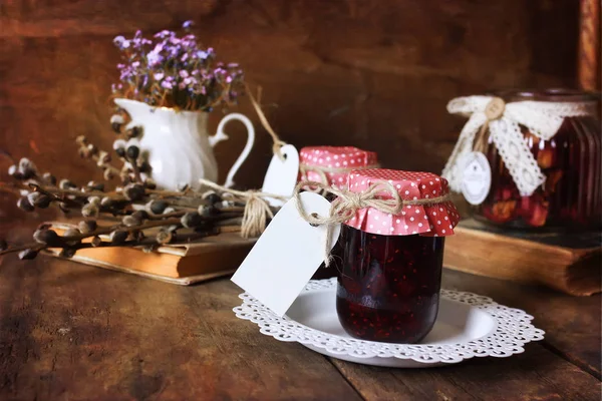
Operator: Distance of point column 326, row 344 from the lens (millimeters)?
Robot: Looks like 553 millimeters.
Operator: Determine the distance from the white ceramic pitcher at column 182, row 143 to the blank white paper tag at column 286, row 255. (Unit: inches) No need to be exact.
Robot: I get 10 inches.
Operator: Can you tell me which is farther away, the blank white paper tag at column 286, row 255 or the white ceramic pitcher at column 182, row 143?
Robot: It's the white ceramic pitcher.
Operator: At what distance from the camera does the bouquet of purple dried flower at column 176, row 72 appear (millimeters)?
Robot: Depth: 805 millimeters.
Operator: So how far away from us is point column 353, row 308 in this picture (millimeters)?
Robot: Estimated at 588 millimeters.
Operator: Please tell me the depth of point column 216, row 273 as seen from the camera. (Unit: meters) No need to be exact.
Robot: Point column 216, row 273 sits about 0.74 meters away.
